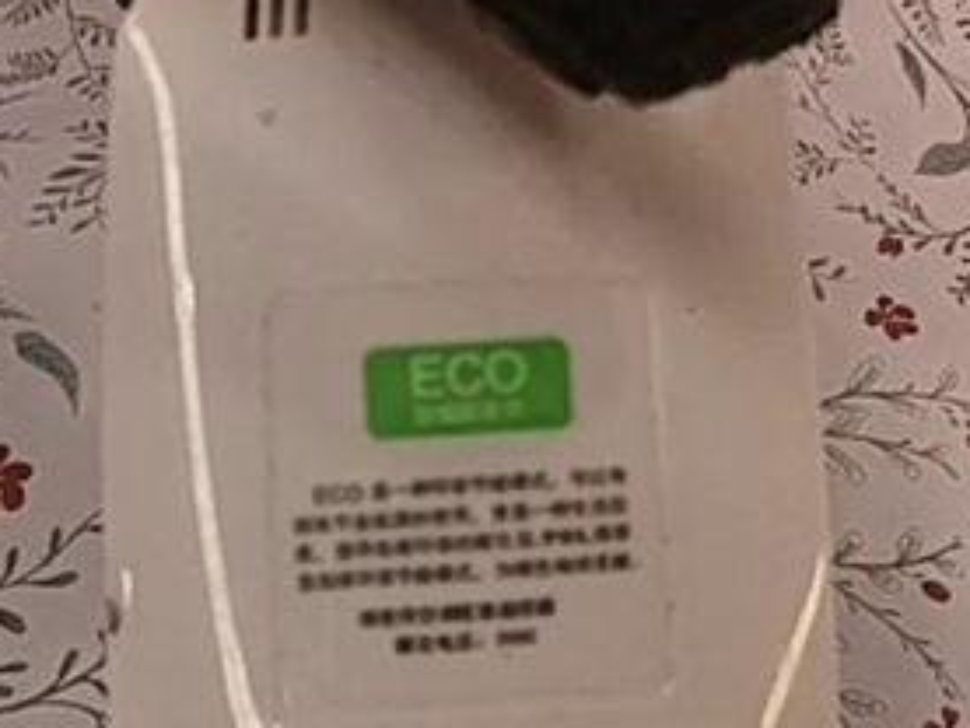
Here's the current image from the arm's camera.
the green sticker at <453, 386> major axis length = 0.6 inches.
